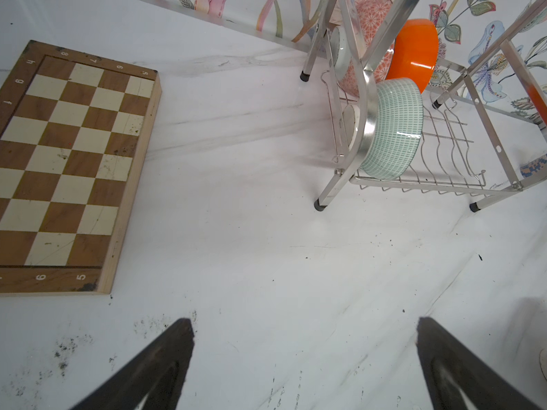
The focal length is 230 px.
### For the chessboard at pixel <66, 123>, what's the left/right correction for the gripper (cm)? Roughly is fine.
Approximately 24 cm to the left.

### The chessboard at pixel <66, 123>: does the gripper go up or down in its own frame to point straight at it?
For pointing at the chessboard at pixel <66, 123>, the required vertical shift in gripper coordinates is up.

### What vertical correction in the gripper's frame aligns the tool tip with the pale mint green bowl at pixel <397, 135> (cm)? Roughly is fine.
It's 4 cm up.

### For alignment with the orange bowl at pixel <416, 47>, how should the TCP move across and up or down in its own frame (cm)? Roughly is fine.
Go 14 cm to the right and 12 cm up.

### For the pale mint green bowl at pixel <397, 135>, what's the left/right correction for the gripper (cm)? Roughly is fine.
Approximately 10 cm to the right.

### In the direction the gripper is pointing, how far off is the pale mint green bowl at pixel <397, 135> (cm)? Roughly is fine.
18 cm forward.

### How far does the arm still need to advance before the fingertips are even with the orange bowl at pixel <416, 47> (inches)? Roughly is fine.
11 in.

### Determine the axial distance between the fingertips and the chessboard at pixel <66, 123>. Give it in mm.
The chessboard at pixel <66, 123>: 175 mm.

